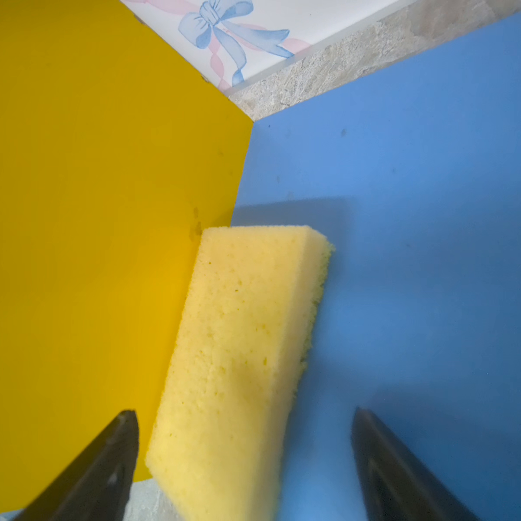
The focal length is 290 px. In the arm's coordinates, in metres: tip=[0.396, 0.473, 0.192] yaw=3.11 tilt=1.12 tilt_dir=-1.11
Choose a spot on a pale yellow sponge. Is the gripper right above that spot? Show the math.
Pale yellow sponge: at (213, 460)
Going straight down, the gripper lands at: (260, 426)
Offset right in the picture ~ -0.026 m
Offset up in the picture ~ -0.011 m
Picture right, in the arm's axes = (cos(yaw), sin(yaw)) = (cos(3.11), sin(3.11)) = (-1.000, 0.032)
Picture up, in the arm's axes = (-sin(yaw), cos(yaw)) = (-0.032, -1.000)
Move = offset right * picture right + offset up * picture up = -0.026 * (-1.000, 0.032) + (-0.011) * (-0.032, -1.000) = (0.026, 0.010) m
Target = tip + move = (0.396, 0.473) + (0.026, 0.010) = (0.422, 0.483) m
Distance to move = sqrt(0.026**2 + 0.010**2) = 0.028 m
Lined up (within 0.02 m)? 0.028 >= 0.02, so no
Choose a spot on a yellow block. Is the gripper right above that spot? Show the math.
Yellow block: at (48, 150)
Going straight down, the gripper lands at: (260, 426)
Offset right in the picture ~ -0.039 m
Offset up in the picture ~ 0.091 m
Picture right, in the arm's axes = (cos(yaw), sin(yaw)) = (cos(3.11), sin(3.11)) = (-1.000, 0.032)
Picture up, in the arm's axes = (-sin(yaw), cos(yaw)) = (-0.032, -1.000)
Move = offset right * picture right + offset up * picture up = -0.039 * (-1.000, 0.032) + 0.091 * (-0.032, -1.000) = (0.036, -0.092) m
Target = tip + move = (0.396, 0.473) + (0.036, -0.092) = (0.432, 0.381) m
Distance to move = sqrt(0.036**2 + (-0.092)**2) = 0.099 m
Lined up (within 0.02 m)? 0.099 >= 0.02, so no
